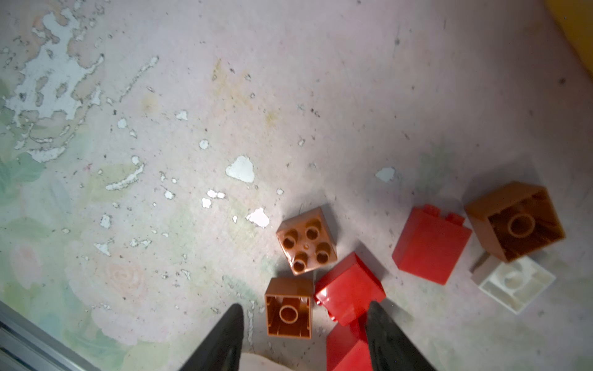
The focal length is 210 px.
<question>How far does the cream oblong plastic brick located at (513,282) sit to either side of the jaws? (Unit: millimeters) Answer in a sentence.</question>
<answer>Lining my fingers up with the cream oblong plastic brick located at (513,282) takes a sideways move of 138 mm right.</answer>
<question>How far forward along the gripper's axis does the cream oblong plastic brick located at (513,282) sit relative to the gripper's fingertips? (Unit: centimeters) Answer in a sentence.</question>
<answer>Ignoring sideways offset, the cream oblong plastic brick located at (513,282) is ahead of the fingertips along the approach axis by 3.4 cm.</answer>
